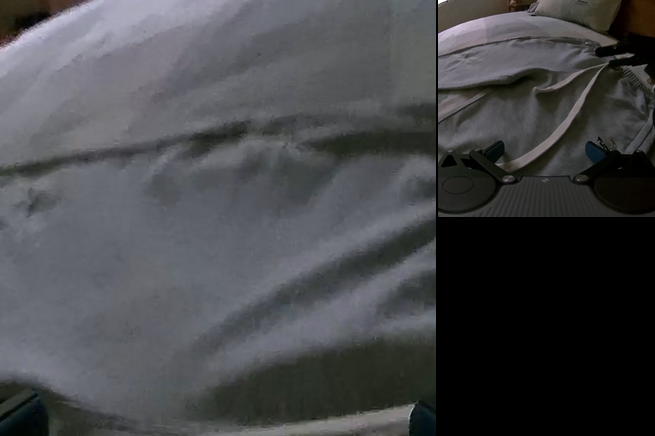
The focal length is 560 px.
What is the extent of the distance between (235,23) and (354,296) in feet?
1.595

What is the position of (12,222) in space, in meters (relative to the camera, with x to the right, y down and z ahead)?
(-0.180, 0.001, 0.476)

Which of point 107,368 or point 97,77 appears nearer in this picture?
point 107,368

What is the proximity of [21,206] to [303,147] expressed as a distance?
0.908 ft

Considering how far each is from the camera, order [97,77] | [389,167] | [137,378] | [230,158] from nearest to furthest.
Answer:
[137,378] < [389,167] < [230,158] < [97,77]

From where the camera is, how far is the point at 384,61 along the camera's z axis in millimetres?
398

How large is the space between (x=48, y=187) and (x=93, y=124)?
0.342ft

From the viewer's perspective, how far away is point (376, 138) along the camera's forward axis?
0.311m

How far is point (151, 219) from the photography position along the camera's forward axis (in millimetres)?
356

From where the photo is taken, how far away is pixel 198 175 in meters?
0.370

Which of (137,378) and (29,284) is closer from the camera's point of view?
(137,378)

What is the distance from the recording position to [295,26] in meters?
0.538

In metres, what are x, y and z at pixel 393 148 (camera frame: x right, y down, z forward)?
(0.096, -0.039, 0.301)

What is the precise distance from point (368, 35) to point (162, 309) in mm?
303

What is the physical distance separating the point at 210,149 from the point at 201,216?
0.070 m

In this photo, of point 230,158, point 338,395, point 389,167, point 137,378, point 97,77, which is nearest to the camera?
point 338,395

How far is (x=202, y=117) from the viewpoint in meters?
0.441

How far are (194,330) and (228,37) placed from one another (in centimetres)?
42.7

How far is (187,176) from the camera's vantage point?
1.233 feet

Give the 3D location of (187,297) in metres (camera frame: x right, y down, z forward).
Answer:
(-0.015, 0.039, 0.277)

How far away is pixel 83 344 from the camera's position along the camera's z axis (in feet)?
0.940

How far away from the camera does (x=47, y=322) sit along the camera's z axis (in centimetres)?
32.2
